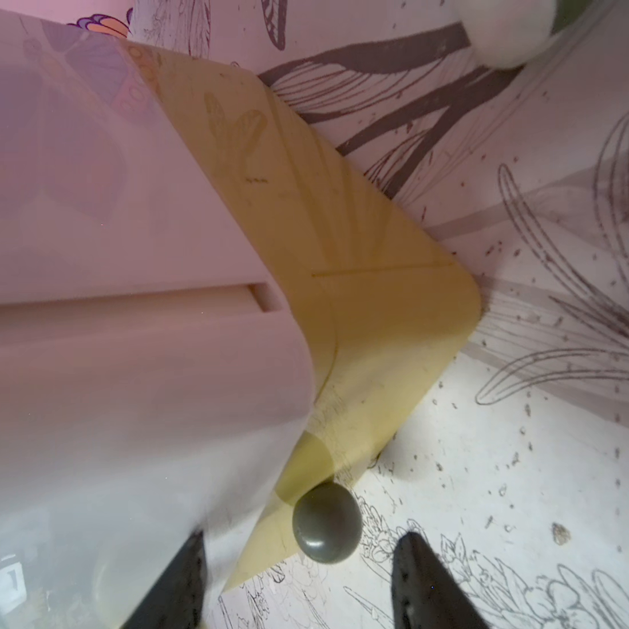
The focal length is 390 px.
Question: How far is the dark knob beyond where the jaws currently end, along the gripper axis? I need it in millimeters. No need to be exact.
Answer: 41

Question: Shift the hand to face the white drawer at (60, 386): how much over and up or down? I need it in millimeters. No need to be exact.
Answer: 38 left and 55 up

Question: Lateral shift needed to align the end effector with the dark knob? I need it in millimeters. No need to be exact.
Answer: 8 right

